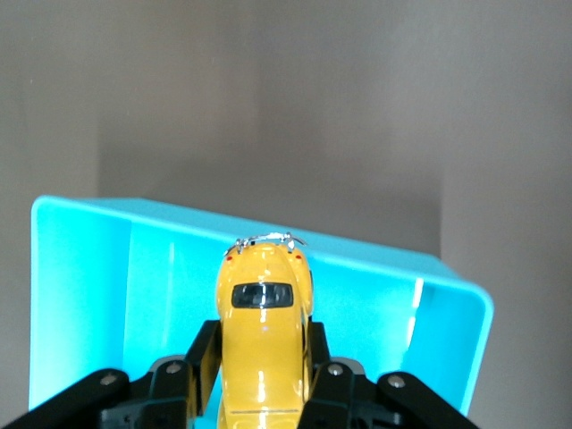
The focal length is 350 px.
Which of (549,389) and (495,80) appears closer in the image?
(495,80)

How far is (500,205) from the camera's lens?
272mm

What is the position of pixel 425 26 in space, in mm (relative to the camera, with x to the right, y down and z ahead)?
(107, -148, 267)

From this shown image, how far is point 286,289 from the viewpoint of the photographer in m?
0.156

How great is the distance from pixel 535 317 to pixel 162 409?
0.985 ft

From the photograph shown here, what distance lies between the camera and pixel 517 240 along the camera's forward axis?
272 millimetres

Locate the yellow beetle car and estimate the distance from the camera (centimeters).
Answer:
(262, 335), 15.1 centimeters

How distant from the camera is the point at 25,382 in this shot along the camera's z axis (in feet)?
1.444

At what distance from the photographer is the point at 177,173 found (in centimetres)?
34.0

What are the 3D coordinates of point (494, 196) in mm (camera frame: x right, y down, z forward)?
(163, -16, 272)

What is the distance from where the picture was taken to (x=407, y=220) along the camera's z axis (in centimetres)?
29.1

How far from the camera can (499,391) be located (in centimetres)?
29.2

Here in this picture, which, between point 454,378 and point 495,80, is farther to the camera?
point 495,80

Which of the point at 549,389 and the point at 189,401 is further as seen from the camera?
the point at 549,389

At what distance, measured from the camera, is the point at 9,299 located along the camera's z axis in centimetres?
42.5

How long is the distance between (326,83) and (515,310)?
0.800 feet

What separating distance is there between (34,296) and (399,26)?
1.184 feet

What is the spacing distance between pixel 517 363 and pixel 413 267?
154 mm
